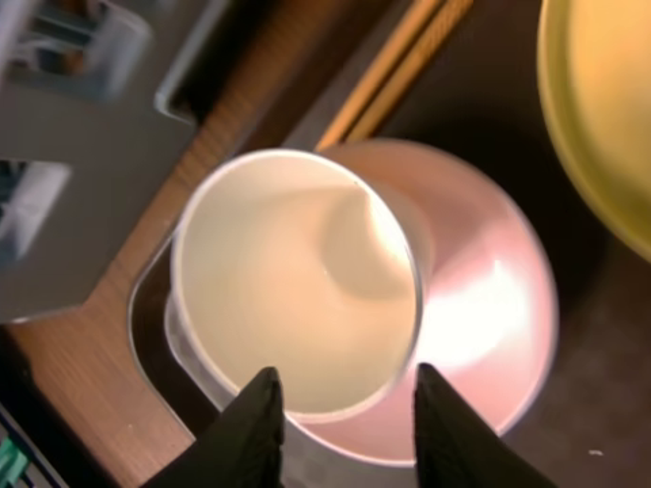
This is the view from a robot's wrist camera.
Give me the range from the camera to the surface at (217,45).
A. 19.0 in
B. 91.7 in
C. 8.6 in
D. 41.7 in
C
Give me the range from the camera to the surface at (533,292).
A. 5.7 in
B. 12.2 in
A
Give me the range from the camera to the surface at (545,344).
A. 3.5 in
B. 2.2 in
C. 1.4 in
D. 5.5 in
D
Give me the range from the camera to the surface at (522,141).
A. 19.2 in
B. 9.7 in
C. 6.9 in
D. 13.6 in
C
Give me the range from the camera to the surface at (15,143).
A. 6.5 in
B. 21.4 in
C. 11.8 in
D. 39.0 in
A
